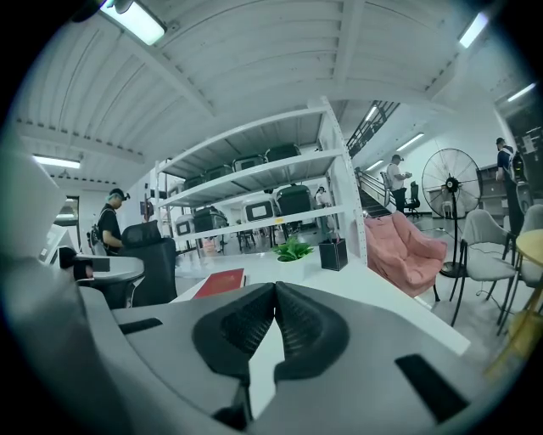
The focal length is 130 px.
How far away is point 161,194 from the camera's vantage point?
453.0 cm

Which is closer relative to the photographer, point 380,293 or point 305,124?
point 380,293

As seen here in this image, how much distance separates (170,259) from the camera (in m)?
0.732

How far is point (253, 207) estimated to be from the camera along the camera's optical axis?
45.35 inches

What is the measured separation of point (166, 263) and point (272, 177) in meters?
1.183

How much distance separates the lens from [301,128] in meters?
1.155

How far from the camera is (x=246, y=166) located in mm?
1136

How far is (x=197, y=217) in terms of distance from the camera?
4.260ft

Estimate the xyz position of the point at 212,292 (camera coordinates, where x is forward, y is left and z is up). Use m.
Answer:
(0.402, 0.219, -0.261)

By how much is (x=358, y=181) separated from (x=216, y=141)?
610.0cm

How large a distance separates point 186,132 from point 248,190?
1843 millimetres

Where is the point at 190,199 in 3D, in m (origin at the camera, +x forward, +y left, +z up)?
(1.342, 0.972, 0.245)

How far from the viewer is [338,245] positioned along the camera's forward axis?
1.631ft

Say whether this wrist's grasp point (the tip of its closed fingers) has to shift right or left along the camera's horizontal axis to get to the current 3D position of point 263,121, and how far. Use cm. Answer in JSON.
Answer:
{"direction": "left", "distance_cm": 8.1}

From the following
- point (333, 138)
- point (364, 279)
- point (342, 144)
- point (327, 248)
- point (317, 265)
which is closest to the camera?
point (364, 279)

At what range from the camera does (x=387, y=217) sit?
118.7 cm

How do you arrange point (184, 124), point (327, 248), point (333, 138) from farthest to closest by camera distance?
point (184, 124)
point (333, 138)
point (327, 248)

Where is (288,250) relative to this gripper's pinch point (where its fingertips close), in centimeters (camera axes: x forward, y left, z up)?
(39.9, -6.9, -6.8)

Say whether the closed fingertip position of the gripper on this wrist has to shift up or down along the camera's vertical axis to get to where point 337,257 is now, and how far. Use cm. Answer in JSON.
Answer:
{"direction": "down", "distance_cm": 9.9}

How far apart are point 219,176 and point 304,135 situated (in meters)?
1.038

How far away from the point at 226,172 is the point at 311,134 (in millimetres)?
1043

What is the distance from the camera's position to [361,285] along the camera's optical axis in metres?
0.354

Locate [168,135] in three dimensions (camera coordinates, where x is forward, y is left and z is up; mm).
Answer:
(1790, 2021, 1629)

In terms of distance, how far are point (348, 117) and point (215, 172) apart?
505.8cm

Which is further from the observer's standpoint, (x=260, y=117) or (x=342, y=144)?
(x=260, y=117)

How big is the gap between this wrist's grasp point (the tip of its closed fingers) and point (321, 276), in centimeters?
47.0

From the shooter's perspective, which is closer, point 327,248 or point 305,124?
point 327,248
